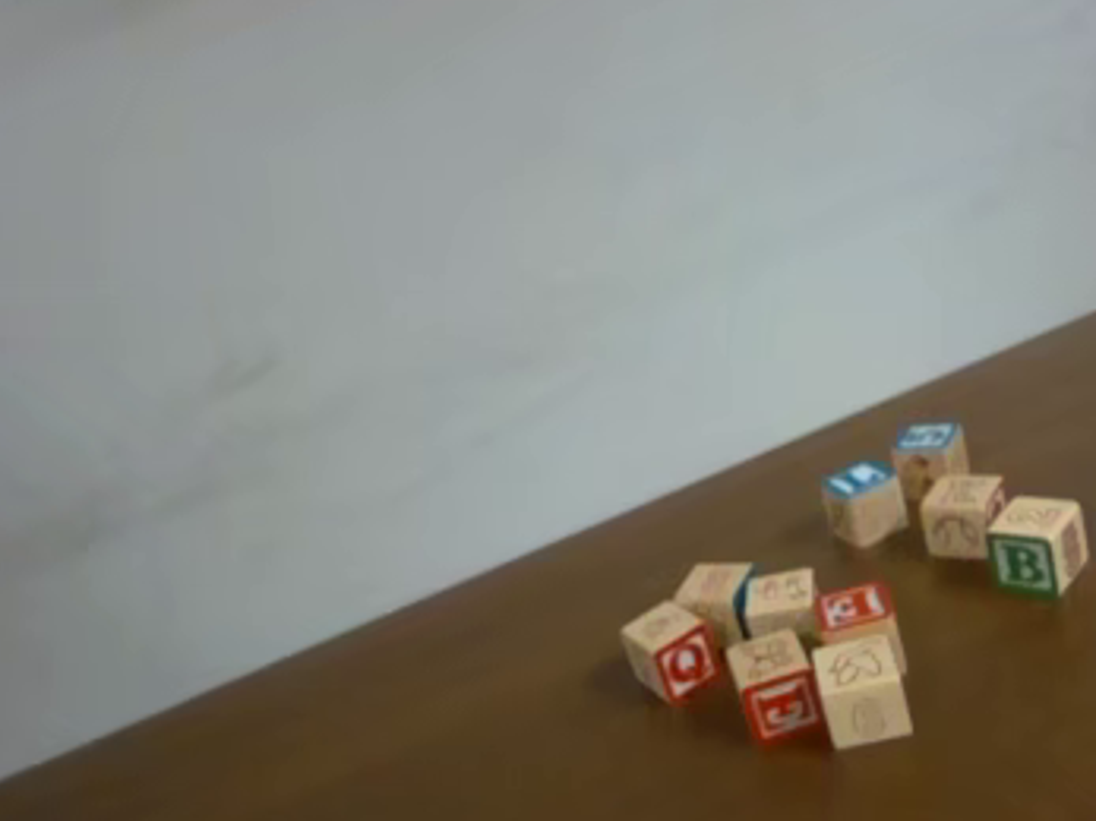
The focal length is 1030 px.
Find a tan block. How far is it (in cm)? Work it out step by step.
Location: (968, 497)
Edges: (963, 475), (963, 557)
Apparent size = 557 - 475 = 82 px
Physical size ~ 3.9 cm
Distance = focal length * physical size / apparent size = 1030 * 3.9 / 82 = 49.0 cm
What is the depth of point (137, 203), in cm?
52.8
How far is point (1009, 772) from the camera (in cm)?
36.5
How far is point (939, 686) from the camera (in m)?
0.418
